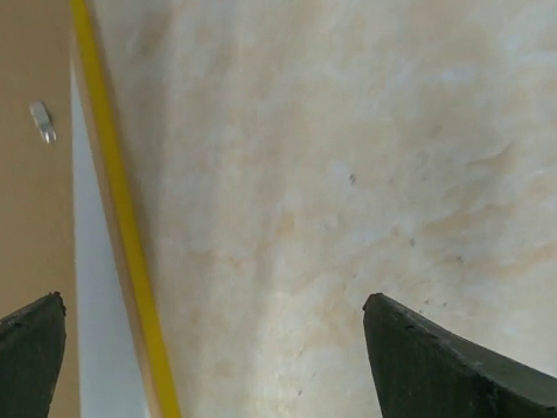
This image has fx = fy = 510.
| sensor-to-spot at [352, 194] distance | 13.4 inches |
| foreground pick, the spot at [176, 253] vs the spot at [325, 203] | The spot at [325, 203] |
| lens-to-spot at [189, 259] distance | 16.1 inches |
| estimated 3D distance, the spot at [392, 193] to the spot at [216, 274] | 5.9 inches |
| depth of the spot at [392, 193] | 12.9 inches |
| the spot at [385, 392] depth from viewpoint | 5.1 inches |
